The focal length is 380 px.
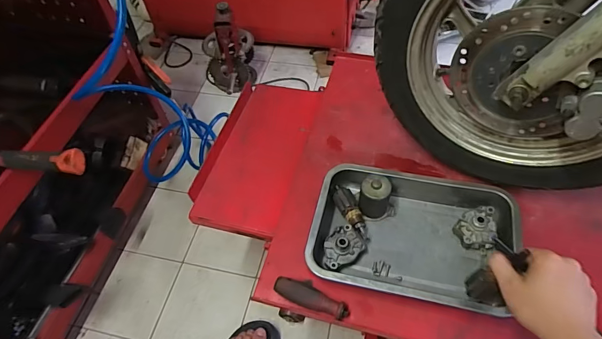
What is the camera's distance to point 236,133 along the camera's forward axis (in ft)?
2.646

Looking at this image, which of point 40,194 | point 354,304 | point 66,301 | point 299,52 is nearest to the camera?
point 354,304

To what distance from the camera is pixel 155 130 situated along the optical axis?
1132 millimetres

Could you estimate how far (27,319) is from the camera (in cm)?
80.1

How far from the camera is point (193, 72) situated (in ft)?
4.865

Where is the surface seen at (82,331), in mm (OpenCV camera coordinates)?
(-518, 384, 912)

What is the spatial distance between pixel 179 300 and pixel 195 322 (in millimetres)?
72

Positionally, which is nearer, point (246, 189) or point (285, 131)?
point (246, 189)

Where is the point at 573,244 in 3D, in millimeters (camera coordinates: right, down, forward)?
(433, 120, 611)

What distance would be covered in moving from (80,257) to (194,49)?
941 millimetres

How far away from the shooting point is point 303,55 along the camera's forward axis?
1.439 metres

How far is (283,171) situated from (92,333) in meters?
0.627

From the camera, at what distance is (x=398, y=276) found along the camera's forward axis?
1.968 ft

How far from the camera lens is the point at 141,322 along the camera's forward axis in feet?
3.002

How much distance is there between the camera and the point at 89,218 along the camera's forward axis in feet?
3.301

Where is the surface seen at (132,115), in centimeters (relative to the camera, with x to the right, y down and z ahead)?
(-49.3, -15.9, 112.5)

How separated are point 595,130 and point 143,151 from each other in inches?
40.18

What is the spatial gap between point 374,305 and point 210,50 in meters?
0.972

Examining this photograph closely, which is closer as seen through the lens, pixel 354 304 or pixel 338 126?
pixel 354 304

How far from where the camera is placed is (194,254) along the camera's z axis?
101.9 centimetres

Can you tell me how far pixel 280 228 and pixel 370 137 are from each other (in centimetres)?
26.2

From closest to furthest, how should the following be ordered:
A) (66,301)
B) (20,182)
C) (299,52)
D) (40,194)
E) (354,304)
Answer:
(354,304), (20,182), (66,301), (40,194), (299,52)

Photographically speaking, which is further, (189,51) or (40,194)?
(189,51)
